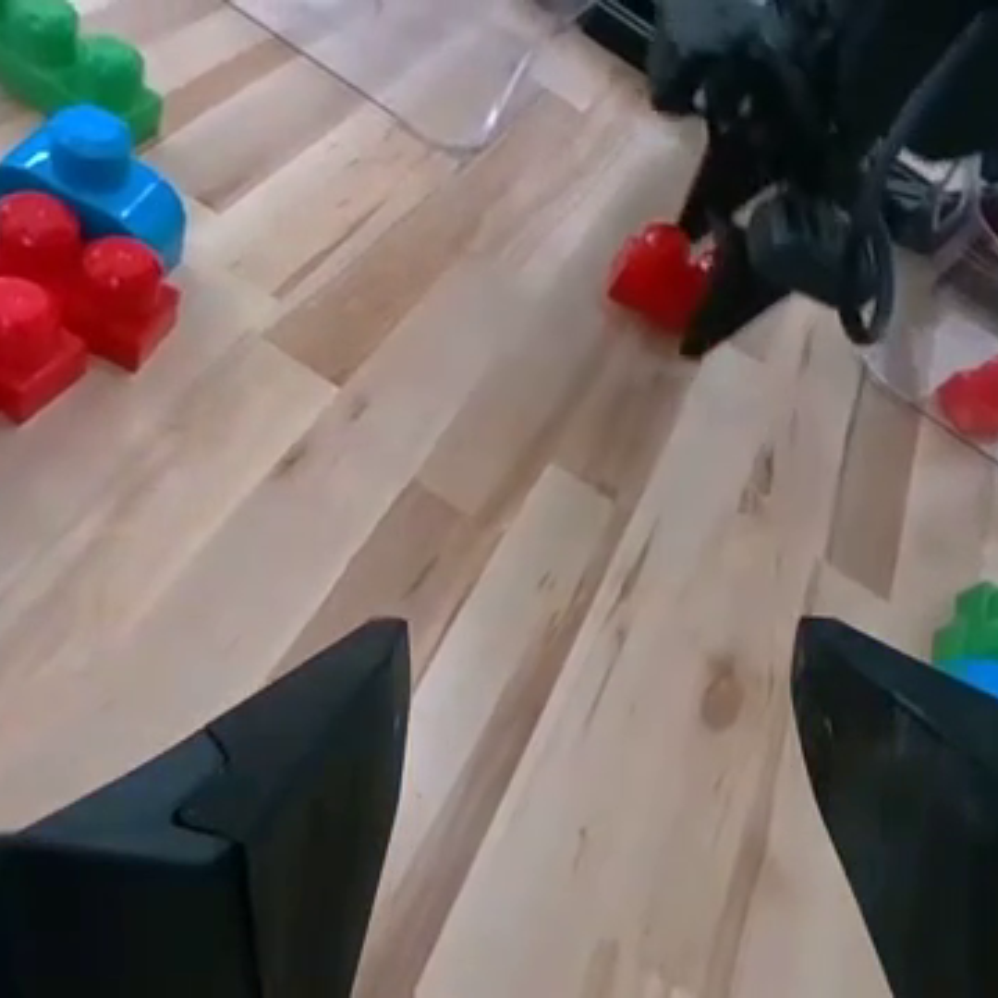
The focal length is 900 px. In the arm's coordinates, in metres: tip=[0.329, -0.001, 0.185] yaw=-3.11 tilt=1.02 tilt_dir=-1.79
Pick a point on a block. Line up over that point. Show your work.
Block: pixel (661, 273)
Going straight down, the gripper lands at: (306, 943)
Gap right in the picture ≈ 0.127 m
Gap up in the picture ≈ 0.312 m
Picture right, in the arm's axes = (cos(yaw), sin(yaw)) = (cos(-3.11), sin(-3.11)) = (-1.000, -0.032)
Picture up, in the arm's axes = (-sin(yaw), cos(yaw)) = (0.032, -1.000)
Move = gap right · picture right + gap up · picture up = 0.127 · (-1.000, -0.032) + 0.312 · (0.032, -1.000) = (-0.117, -0.316) m
Goal = tip + move = (0.329, -0.001) + (-0.117, -0.316) = (0.212, -0.317) m
Length of the move = √((-0.117)² + (-0.316)²) = 0.337 m
Already lined up (within 0.02 m)? 0.337 ≥ 0.02, so no
